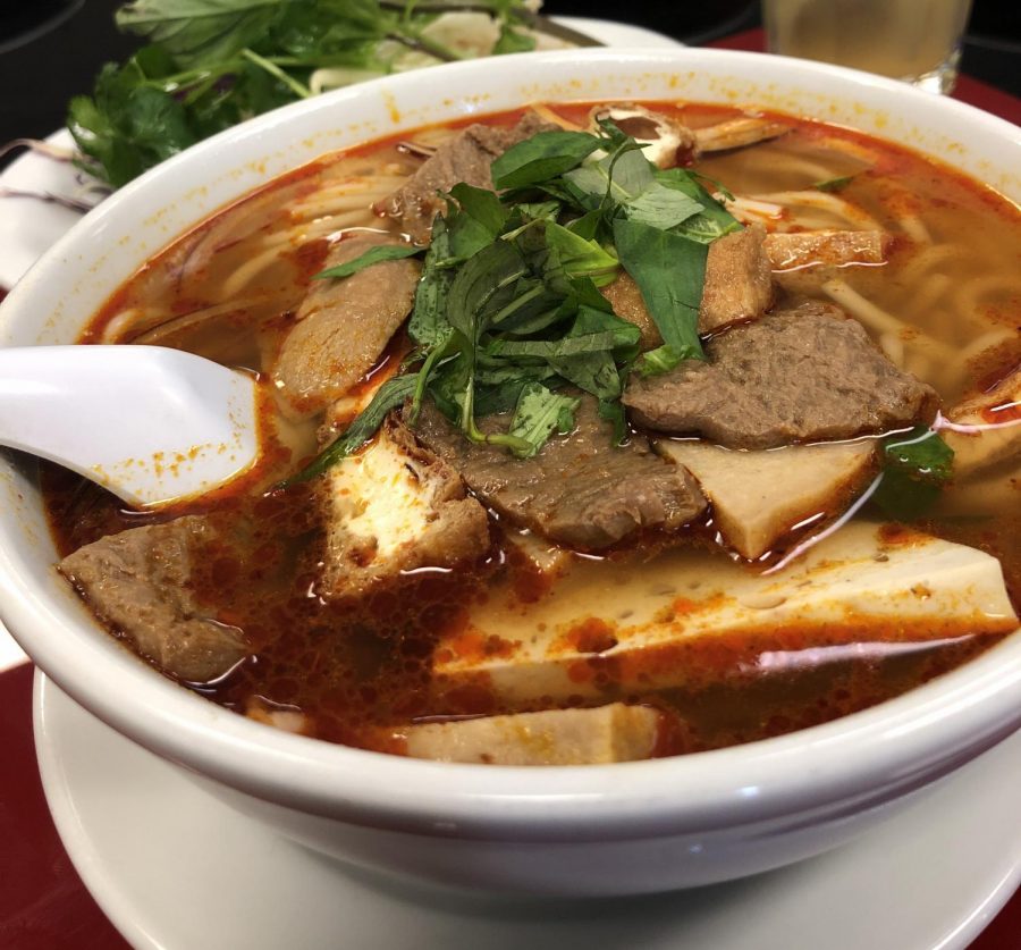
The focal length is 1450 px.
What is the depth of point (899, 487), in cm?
29.1
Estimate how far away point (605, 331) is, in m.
0.302
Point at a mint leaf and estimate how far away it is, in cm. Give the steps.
Pixel: (666, 279)
Opposite edges: (638, 221), (701, 359)
Size in the image = sqrt((701 - 638)^2 + (359 - 221)^2) = 152 px
Actual size: about 3.2 cm
Depth = focal length * actual size / size in the image = 1450 * 3.2 / 152 = 30.5 cm
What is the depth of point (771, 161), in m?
0.395
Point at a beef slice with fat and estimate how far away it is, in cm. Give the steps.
Pixel: (783, 385)
Opposite edges: (624, 396), (930, 387)
Size in the image = sqrt((930 - 624)^2 + (396 - 387)^2) = 306 px
Actual size: about 6.3 cm
Depth = focal length * actual size / size in the image = 1450 * 6.3 / 306 = 29.9 cm
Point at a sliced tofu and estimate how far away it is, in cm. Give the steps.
Pixel: (541, 737)
Opposite edges: (405, 741), (657, 732)
Size in the image = sqrt((657 - 405)^2 + (741 - 732)^2) = 252 px
Actual size: about 4.4 cm
Depth = focal length * actual size / size in the image = 1450 * 4.4 / 252 = 25.3 cm
